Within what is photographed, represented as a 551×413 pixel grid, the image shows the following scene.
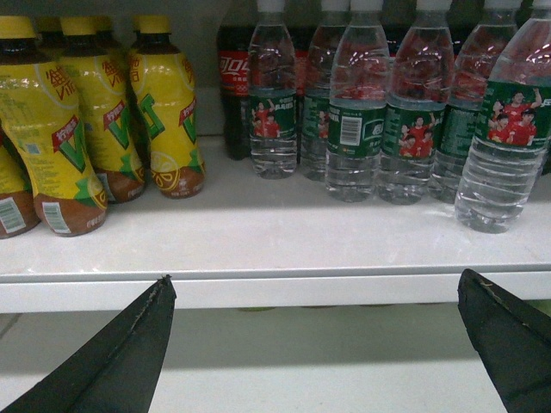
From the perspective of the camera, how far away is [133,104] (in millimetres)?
413

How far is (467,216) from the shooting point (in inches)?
14.87

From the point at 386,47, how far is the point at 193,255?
0.297 meters

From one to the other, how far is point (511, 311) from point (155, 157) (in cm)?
40.3

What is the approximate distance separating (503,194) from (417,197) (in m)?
0.098

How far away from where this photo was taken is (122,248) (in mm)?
355

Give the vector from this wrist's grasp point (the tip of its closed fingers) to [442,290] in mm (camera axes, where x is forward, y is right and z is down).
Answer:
(229, 145, 48)

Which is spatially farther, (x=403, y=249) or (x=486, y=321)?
(x=403, y=249)

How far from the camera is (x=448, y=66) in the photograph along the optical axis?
1.155 feet

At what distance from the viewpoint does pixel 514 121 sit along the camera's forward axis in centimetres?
30.7

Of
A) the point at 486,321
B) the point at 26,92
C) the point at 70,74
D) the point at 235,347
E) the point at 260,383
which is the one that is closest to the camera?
the point at 486,321

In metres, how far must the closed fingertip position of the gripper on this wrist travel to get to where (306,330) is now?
0.513

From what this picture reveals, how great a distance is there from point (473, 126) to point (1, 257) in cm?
50.7

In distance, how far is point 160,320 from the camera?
0.088 meters

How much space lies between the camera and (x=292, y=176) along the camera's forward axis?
1.650 ft

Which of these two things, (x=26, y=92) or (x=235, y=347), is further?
(x=235, y=347)

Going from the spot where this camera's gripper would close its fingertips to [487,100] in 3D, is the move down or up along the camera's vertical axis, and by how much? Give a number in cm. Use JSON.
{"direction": "up", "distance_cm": 13.3}

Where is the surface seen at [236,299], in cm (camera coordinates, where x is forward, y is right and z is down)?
(32.6, -4.3, 7.8)

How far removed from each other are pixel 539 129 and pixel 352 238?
0.196 m

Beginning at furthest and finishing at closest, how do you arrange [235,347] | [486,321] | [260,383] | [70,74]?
1. [235,347]
2. [260,383]
3. [70,74]
4. [486,321]

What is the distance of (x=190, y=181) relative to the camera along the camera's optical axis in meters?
0.433

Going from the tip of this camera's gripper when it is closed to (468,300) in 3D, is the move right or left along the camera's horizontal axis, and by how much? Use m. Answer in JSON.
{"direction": "right", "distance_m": 0.043}

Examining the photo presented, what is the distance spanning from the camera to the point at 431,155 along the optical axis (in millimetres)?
398

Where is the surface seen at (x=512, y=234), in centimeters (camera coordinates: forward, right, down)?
(37.1, 25.0, 1.9)

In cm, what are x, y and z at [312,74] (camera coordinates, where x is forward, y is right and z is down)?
(42.2, 3.7, -17.5)

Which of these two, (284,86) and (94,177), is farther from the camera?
(284,86)

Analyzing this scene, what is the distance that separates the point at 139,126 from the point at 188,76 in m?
0.098
